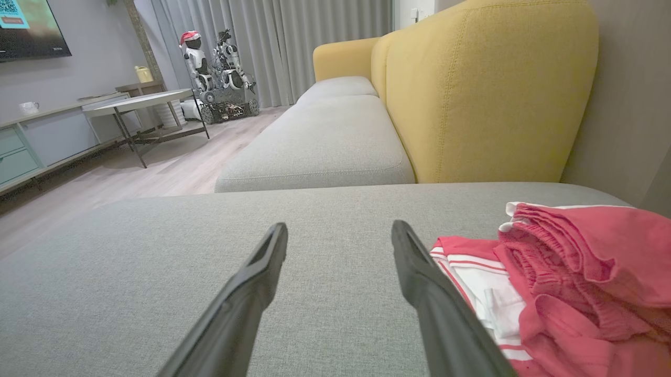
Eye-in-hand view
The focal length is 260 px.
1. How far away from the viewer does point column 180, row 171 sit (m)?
Around 1.783 meters.
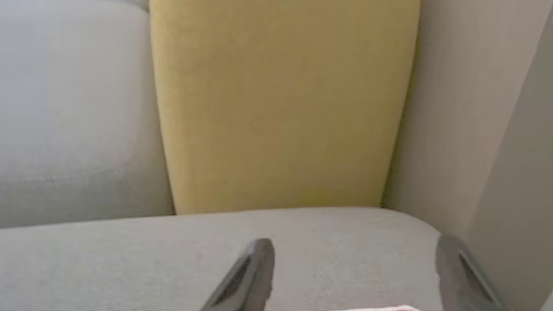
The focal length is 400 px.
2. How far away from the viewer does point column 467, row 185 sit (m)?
Around 0.452 meters.
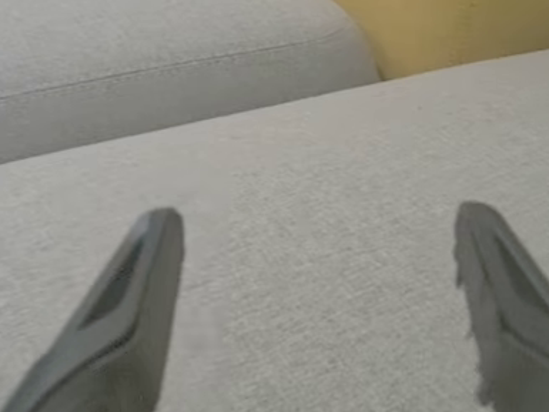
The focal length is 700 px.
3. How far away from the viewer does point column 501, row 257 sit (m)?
Around 0.090 meters.
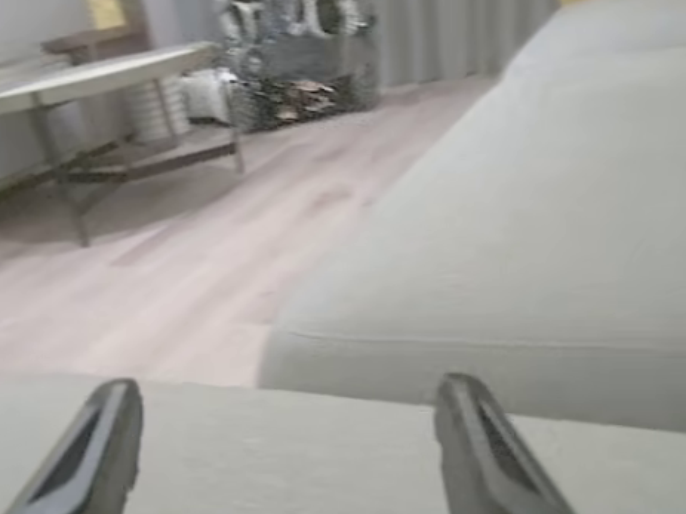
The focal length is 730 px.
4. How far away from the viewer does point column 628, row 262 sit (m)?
Around 0.582 meters.
